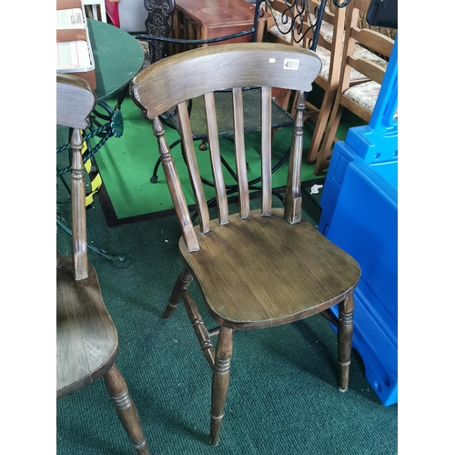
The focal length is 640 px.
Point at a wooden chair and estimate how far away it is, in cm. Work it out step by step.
Pixel: (248, 239)
Edges: (216, 48), (257, 392)
Apparent span = √((257 - 216)² + (392 - 48)²) = 346 px
True span ≈ 75.9 cm
Distance from the camera = focal length × true span / apparent span = 640 × 75.9 / 346 = 140.4 cm
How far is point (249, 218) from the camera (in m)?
1.566
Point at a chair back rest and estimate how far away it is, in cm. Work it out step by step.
Pixel: (209, 81)
Edges: (197, 248), (238, 45)
Apparent span = √((238 - 197)² + (248 - 45)²) = 207 px
True span ≈ 45.1 cm
Distance from the camera = focal length × true span / apparent span = 640 × 45.1 / 207 = 139.4 cm
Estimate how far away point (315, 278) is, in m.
1.392
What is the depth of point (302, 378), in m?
1.684
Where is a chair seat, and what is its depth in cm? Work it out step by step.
Pixel: (268, 267)
Edges: (185, 261), (359, 274)
Apparent span = √((359 - 185)² + (274 - 261)²) = 174 px
True span ≈ 38.6 cm
Distance from the camera = focal length × true span / apparent span = 640 × 38.6 / 174 = 142.0 cm
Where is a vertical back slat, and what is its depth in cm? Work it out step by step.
Pixel: (78, 208)
Edges: (75, 128), (80, 278)
Apparent span = √((80 - 75)² + (278 - 128)²) = 150 px
True span ≈ 30.8 cm
Distance from the camera = focal length × true span / apparent span = 640 × 30.8 / 150 = 131.4 cm
